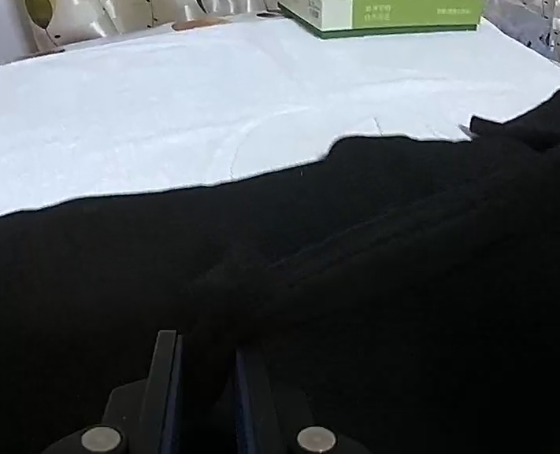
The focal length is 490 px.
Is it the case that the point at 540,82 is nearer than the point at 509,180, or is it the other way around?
the point at 509,180

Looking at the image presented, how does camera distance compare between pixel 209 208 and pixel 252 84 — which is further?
pixel 252 84

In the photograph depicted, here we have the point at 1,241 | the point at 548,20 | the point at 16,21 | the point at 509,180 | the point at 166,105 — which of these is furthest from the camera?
the point at 548,20

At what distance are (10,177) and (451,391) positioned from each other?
298 mm

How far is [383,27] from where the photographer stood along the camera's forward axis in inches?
20.22

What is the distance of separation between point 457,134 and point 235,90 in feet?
0.610

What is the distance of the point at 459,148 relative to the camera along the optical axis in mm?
304

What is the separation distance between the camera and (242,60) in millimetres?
450

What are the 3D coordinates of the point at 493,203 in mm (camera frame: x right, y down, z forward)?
(83, -9, 174)

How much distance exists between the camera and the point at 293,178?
278 millimetres

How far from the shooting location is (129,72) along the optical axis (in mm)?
425

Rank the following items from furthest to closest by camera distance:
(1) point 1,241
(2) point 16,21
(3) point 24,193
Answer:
(2) point 16,21 → (3) point 24,193 → (1) point 1,241

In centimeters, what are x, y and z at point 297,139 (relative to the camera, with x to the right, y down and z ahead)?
(1.3, -6.1, 34.0)

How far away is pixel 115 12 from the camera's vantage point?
24.59 inches

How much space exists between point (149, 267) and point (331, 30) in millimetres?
378

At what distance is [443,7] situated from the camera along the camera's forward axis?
0.526m

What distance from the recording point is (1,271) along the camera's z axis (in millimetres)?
206

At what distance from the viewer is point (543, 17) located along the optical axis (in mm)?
855

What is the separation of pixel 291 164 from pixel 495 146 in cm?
14.3

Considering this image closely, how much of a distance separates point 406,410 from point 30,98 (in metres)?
0.396

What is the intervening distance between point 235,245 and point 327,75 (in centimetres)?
25.0

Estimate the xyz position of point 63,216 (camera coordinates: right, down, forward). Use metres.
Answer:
(-0.117, -0.005, 0.245)

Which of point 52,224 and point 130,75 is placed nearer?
point 52,224
